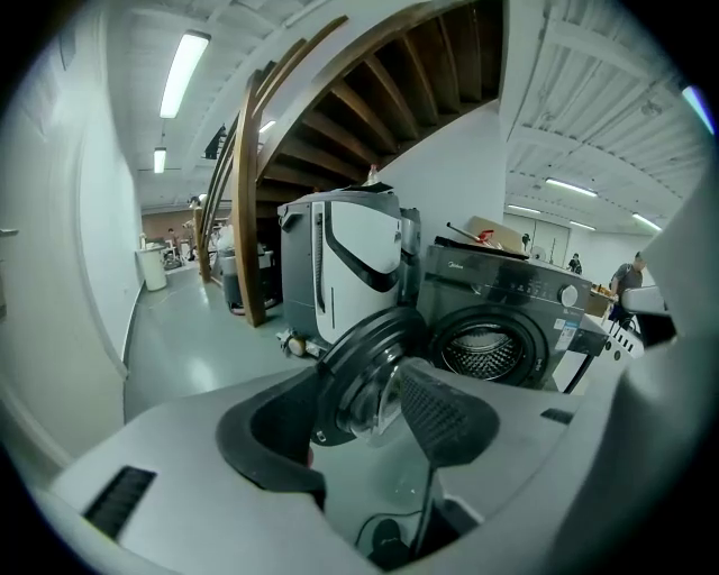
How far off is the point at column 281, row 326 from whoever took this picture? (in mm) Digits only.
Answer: 1585
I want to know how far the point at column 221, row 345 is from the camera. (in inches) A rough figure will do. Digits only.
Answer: 50
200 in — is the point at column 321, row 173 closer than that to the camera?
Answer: yes
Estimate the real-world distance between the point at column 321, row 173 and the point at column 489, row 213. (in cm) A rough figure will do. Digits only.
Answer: 196
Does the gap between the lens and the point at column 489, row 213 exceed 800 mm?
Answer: yes
